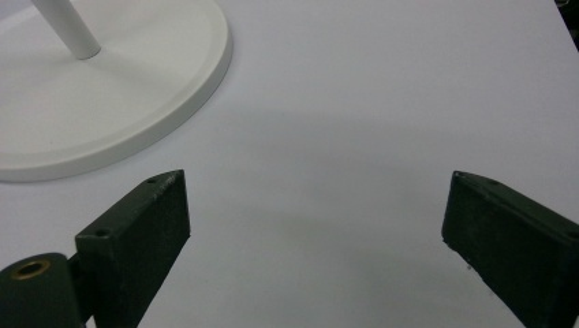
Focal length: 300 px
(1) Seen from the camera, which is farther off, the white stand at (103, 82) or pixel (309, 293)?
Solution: The white stand at (103, 82)
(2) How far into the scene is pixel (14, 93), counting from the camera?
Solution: 7.3 in
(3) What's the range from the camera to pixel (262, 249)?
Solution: 5.0 in
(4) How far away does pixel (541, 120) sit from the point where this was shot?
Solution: 6.3 in
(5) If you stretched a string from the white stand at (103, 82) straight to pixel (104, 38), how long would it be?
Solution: 2.1 in
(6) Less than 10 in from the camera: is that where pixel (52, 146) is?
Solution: Yes
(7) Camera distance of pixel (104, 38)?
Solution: 8.5 in
